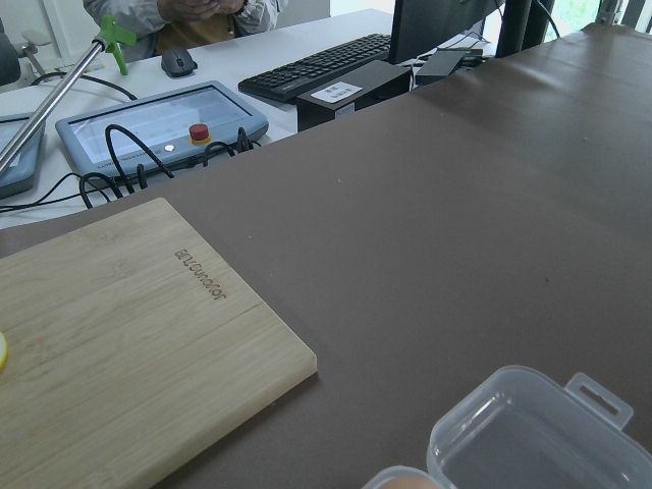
i need the depth for point (x=515, y=305)
Report lengths in m. Tell me briefly. I'd say 0.393 m.
Given point (x=342, y=224) and point (x=568, y=35), return the one closer to the camera. Tell me briefly. Point (x=342, y=224), it seems.
Point (x=507, y=319) is how far from the camera (m)? Tell me briefly. Estimated at 0.381 m.
